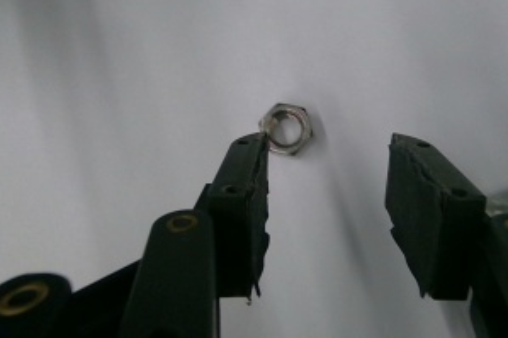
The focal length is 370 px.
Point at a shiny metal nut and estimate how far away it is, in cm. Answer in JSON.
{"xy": [282, 111], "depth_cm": 15.4}
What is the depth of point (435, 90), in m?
0.16
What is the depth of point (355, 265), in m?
0.15
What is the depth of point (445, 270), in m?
0.07
